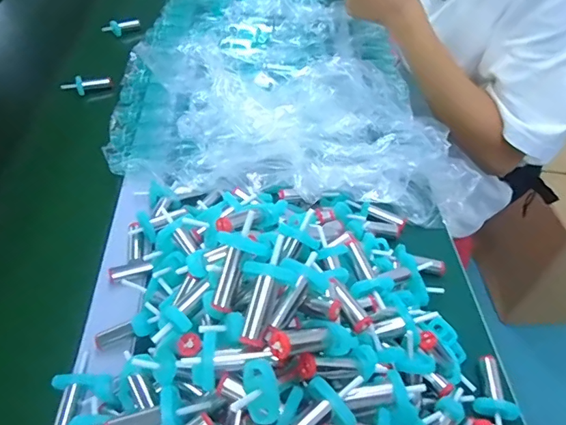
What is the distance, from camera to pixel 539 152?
21.63 inches

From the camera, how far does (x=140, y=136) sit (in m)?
0.540

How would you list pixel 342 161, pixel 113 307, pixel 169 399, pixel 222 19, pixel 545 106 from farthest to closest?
pixel 222 19 → pixel 545 106 → pixel 342 161 → pixel 113 307 → pixel 169 399

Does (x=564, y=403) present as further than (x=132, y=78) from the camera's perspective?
Yes

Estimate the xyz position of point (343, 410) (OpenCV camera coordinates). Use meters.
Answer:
(0.032, 0.105, 0.246)

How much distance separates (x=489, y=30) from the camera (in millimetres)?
553

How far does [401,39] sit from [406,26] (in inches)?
0.66

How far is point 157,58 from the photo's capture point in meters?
0.641

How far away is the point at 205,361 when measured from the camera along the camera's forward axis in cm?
25.6

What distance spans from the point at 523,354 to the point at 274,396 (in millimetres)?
1252

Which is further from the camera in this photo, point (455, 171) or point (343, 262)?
point (455, 171)

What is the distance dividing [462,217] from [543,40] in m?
0.307

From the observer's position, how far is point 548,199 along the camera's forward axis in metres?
0.803

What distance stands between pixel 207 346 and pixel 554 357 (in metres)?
1.364

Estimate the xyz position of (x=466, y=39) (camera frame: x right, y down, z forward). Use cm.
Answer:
(23.3, -21.9, 58.9)

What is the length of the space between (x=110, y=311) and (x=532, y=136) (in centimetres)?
49.3

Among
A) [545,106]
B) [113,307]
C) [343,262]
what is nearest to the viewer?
[343,262]

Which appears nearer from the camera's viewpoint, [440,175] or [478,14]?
[440,175]

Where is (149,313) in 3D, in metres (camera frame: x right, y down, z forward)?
(-0.104, 0.079, 0.362)

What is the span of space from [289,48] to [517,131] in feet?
1.025

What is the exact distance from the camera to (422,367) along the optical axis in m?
0.315

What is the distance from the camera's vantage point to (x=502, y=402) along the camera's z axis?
1.131 feet

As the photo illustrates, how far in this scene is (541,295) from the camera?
129.8 centimetres
